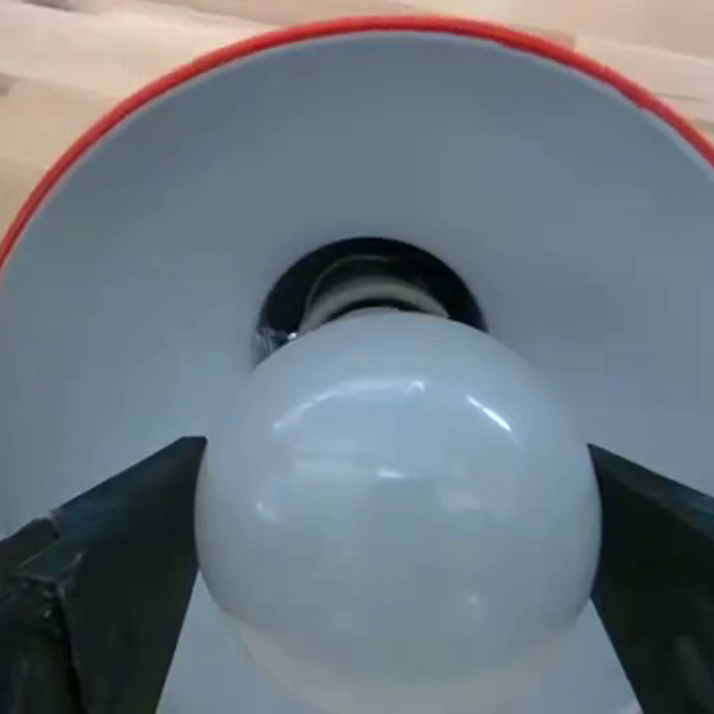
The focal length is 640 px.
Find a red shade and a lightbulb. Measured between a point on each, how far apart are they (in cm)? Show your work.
Red shade: pixel (677, 260), depth ≈ 10.0 cm
Lightbulb: pixel (399, 504), depth ≈ 7.9 cm
Offset across the image ≈ 5.7 cm
Depth offset = 10.0 - 7.9 = 2.1 cm
Straight-line distance = √(offset across the image² + depth offset²) = √(5.7² + 2.1²) = 6.1 cm
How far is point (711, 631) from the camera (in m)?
0.070
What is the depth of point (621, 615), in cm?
8.7
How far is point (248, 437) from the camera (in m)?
0.085
